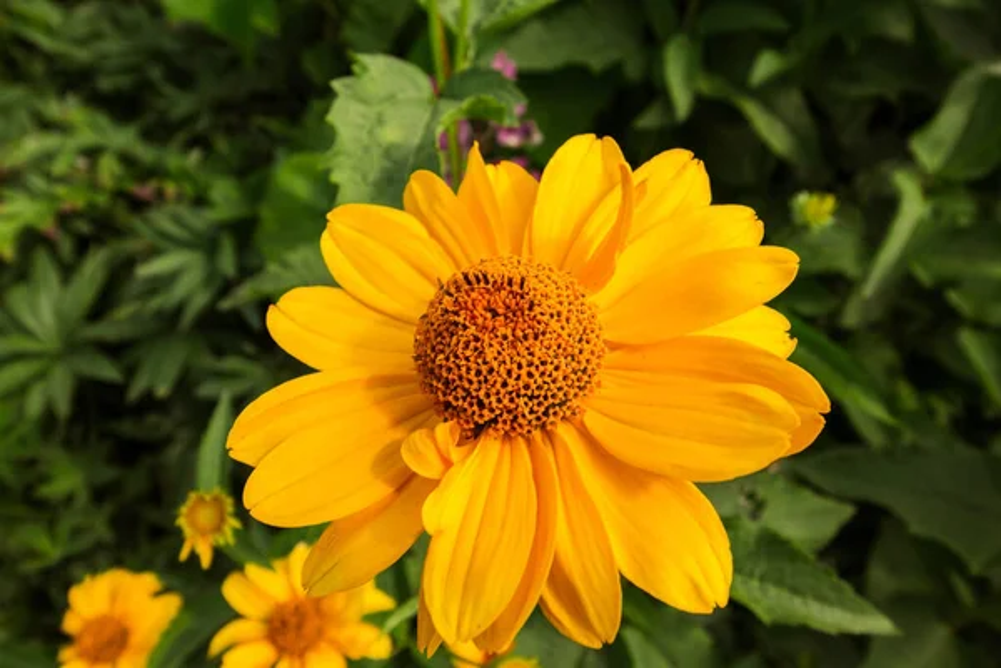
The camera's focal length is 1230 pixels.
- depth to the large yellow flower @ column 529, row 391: 15.1 cm
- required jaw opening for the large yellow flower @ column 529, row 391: 7.4 cm
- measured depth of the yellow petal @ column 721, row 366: 14.9 cm
